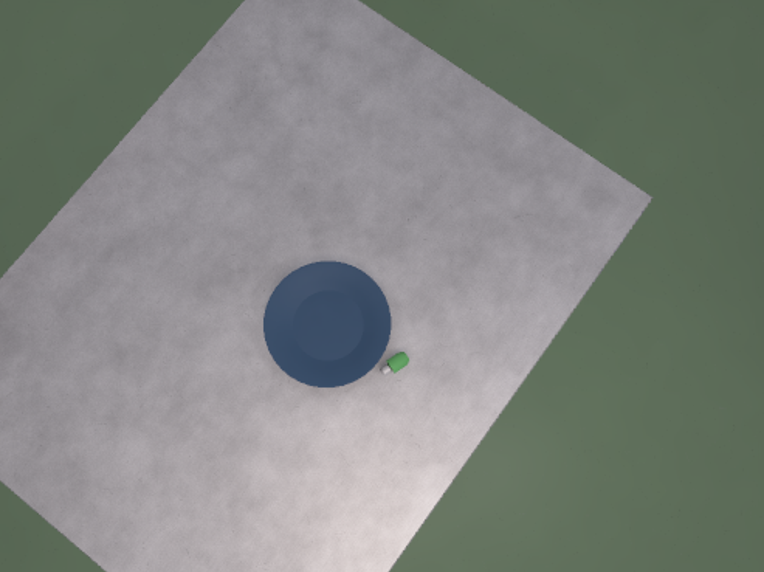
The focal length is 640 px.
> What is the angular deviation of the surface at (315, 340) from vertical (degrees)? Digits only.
90
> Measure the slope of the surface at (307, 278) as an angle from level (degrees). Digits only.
29
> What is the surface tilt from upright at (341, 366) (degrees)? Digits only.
64
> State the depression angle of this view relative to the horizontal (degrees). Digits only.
78
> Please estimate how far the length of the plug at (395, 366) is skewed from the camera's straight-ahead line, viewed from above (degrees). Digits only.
53
